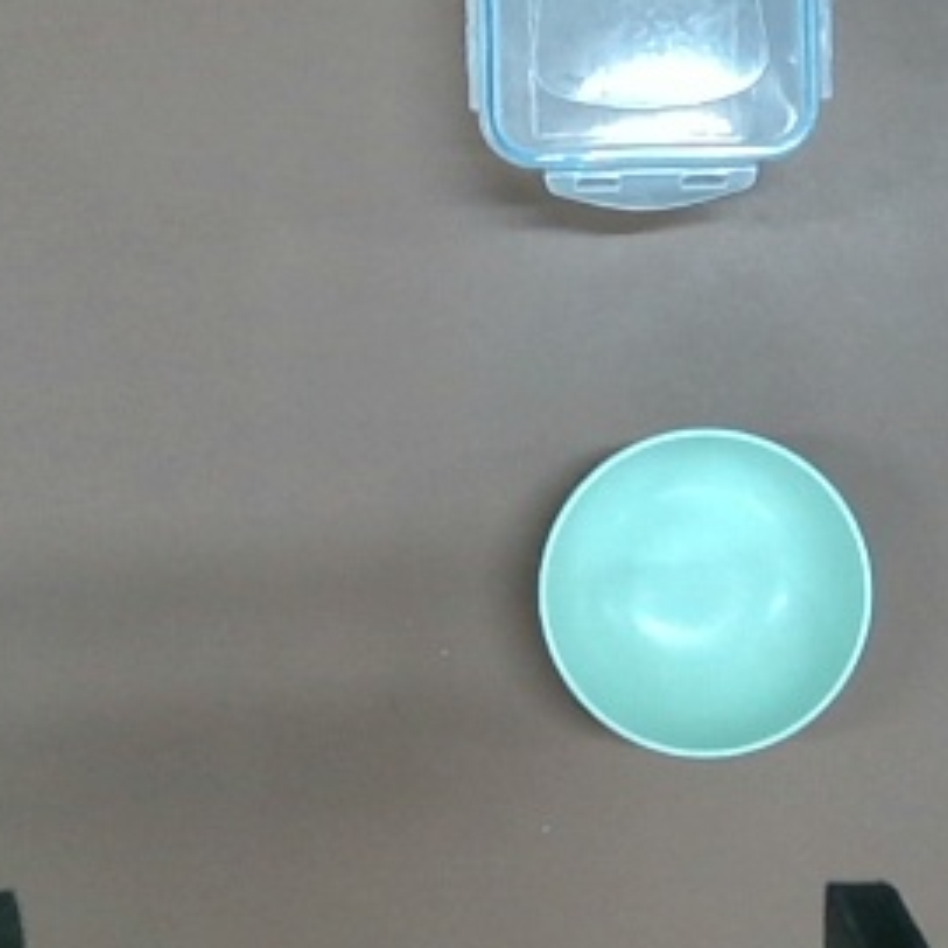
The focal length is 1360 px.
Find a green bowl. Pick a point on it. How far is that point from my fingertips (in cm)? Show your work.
Where the fingertips would meet: pixel (427, 911), depth: about 16.4 cm
Green bowl: pixel (704, 571), depth: about 58.4 cm
Ahead = object depth - fingertip depth = 58.4 - 16.4 = 42.0 cm
Right of the fingertips: about 9.2 cm
Down from the fingertips: about 0.6 cm
Straight-line distance = sqrt(ahead^2 + right^2 + down^2) = sqrt(42.0^2 + 9.2^2 + 0.6^2) = 43.0 cm
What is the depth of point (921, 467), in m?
0.592
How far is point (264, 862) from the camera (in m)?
0.607
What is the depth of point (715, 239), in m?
0.591
